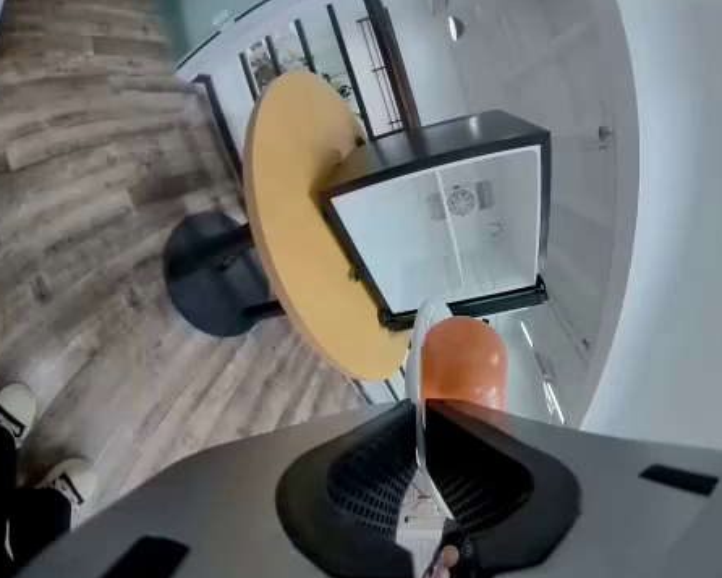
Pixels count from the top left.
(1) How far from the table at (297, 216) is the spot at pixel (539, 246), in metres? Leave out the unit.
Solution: 0.537
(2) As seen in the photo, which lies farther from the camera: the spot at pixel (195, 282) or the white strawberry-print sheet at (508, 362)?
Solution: not in view
